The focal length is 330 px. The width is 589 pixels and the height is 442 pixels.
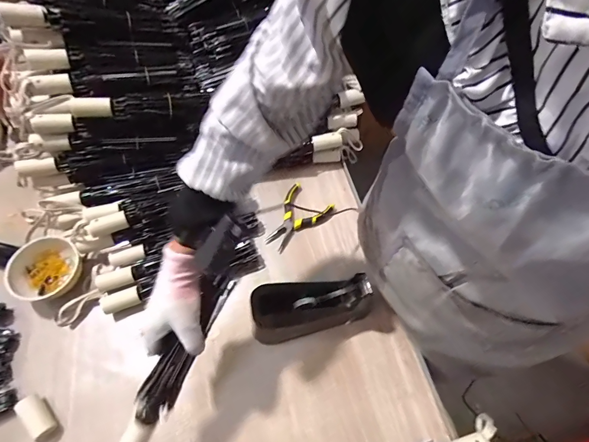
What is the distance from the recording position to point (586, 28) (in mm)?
122

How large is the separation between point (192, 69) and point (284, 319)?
51.2 centimetres

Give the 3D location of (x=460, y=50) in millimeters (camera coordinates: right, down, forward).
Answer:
(89, -91, 179)

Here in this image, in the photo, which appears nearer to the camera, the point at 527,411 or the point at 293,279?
the point at 293,279

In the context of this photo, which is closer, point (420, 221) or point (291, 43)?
point (291, 43)

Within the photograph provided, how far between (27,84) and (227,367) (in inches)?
23.12

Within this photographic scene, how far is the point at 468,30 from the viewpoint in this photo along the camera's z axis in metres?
0.172

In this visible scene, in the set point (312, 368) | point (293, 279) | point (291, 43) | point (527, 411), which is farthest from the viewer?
point (527, 411)

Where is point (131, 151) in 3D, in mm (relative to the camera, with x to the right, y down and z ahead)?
(-314, -133, 646)

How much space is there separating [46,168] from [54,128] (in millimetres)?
77

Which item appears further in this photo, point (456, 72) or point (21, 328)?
point (21, 328)

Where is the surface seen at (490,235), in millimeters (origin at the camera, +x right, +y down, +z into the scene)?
(125, 9, 214)

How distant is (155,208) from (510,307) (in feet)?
1.802

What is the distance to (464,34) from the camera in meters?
0.174

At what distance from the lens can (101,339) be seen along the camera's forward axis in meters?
0.570

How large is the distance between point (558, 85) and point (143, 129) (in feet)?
2.052

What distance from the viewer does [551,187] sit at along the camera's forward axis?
6.81 inches

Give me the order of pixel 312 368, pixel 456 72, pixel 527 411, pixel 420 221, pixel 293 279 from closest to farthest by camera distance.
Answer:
pixel 456 72 < pixel 420 221 < pixel 312 368 < pixel 293 279 < pixel 527 411

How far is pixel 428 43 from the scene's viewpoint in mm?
202

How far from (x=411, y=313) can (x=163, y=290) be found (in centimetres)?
31.4

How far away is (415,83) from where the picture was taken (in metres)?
0.205

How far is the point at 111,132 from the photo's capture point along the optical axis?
60.9 centimetres

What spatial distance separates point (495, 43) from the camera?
0.174 metres
